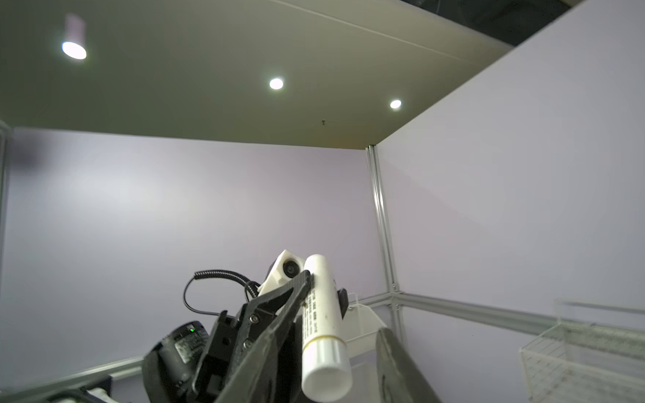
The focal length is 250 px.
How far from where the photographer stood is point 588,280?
17.42 inches

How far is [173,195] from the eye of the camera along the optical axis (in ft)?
2.244

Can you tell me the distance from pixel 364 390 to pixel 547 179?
716mm

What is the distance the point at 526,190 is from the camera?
52.5 centimetres

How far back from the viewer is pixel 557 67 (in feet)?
1.550

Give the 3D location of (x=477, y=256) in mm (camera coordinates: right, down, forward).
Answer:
(400, 132, 629)

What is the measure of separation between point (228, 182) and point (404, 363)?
29.58 inches

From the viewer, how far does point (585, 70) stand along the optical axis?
0.438 m

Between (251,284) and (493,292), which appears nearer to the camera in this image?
(251,284)

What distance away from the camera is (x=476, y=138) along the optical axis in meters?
0.617

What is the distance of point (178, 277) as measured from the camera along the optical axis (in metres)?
0.653

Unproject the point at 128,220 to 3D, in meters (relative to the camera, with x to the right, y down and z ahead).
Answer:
(-0.496, 0.045, 0.632)

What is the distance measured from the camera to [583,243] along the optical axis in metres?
0.447

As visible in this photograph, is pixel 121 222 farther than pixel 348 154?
No

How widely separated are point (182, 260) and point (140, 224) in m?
0.134

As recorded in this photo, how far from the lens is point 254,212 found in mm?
765

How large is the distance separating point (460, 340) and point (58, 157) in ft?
3.699

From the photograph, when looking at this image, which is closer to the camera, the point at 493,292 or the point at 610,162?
the point at 610,162

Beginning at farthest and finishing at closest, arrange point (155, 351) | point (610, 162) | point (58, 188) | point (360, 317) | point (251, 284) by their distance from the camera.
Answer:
point (360, 317)
point (58, 188)
point (610, 162)
point (251, 284)
point (155, 351)

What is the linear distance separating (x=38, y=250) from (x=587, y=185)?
1.129 meters

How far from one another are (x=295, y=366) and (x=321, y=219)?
670 mm

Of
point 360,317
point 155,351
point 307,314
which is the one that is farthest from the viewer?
point 360,317

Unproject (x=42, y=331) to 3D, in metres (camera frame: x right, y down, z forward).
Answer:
(-0.604, 0.263, 0.534)
